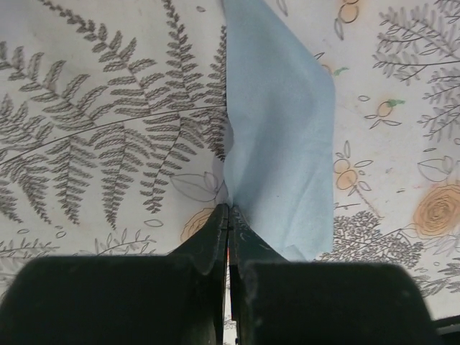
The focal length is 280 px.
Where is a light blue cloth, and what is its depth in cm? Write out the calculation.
Pixel: (280, 129)
Opposite edges: (233, 130), (332, 129)
Size in the image = √((332 - 233)² + (130 - 129)²) = 99 px
True size ≈ 5.2 cm
Distance from the camera = focal length · true size / size in the image = 280 · 5.2 / 99 = 14.7 cm
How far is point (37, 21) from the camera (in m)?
0.106
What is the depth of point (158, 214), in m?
0.146
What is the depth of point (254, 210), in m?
0.153
